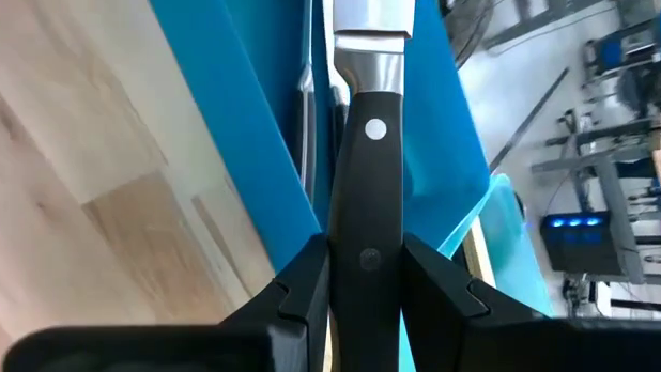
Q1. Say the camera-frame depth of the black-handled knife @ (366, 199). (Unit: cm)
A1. From where the picture was taken, the black-handled knife @ (366, 199) is about 9.3 centimetres away.

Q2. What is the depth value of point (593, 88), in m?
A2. The depth of point (593, 88) is 3.935 metres.

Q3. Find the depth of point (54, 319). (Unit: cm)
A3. Measured from the camera, point (54, 319) is 14.3 centimetres away.

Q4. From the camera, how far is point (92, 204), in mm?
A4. From where the picture was taken, point (92, 204) is about 157 millimetres away.

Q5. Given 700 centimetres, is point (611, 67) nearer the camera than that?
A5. yes

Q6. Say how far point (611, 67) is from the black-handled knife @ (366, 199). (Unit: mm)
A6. The straight-line distance between point (611, 67) and the black-handled knife @ (366, 199) is 4915 millimetres.

